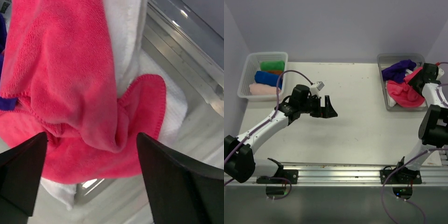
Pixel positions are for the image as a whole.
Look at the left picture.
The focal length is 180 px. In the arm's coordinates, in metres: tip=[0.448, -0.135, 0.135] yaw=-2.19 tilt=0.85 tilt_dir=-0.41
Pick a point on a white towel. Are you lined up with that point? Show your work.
White towel: pixel (127, 28)
Spot straight below the gripper: (98, 132)
Error right in the image ~ 0.027 m
Error up in the image ~ 0.093 m
Image right, in the arm's axes = (cos(yaw), sin(yaw)) = (cos(-2.19), sin(-2.19)) = (-0.580, -0.814)
Image up, in the arm's axes = (-sin(yaw), cos(yaw)) = (0.814, -0.580)
Move = error right * image right + error up * image up = 0.027 * (-0.580, -0.814) + 0.093 * (0.814, -0.580) = (0.060, -0.076) m
Goal = tip + move = (0.448, -0.135) + (0.060, -0.076) = (0.508, -0.211) m
Length of the move = sqrt(0.060**2 + (-0.076)**2) = 0.097 m
Lined up (within 0.02 m)? 0.097 >= 0.02, so no
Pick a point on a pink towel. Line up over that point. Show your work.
Pink towel: pixel (76, 93)
Spot straight below the gripper: (98, 132)
Error right in the image ~ -0.016 m
Error up in the image ~ 0.036 m
Image right, in the arm's axes = (cos(yaw), sin(yaw)) = (cos(-2.19), sin(-2.19)) = (-0.580, -0.814)
Image up, in the arm's axes = (-sin(yaw), cos(yaw)) = (0.814, -0.580)
Move = error right * image right + error up * image up = -0.016 * (-0.580, -0.814) + 0.036 * (0.814, -0.580) = (0.039, -0.008) m
Goal = tip + move = (0.448, -0.135) + (0.039, -0.008) = (0.487, -0.143) m
Length of the move = sqrt(0.039**2 + (-0.008)**2) = 0.040 m
Lined up already (within 0.02 m)? 0.040 >= 0.02, so no
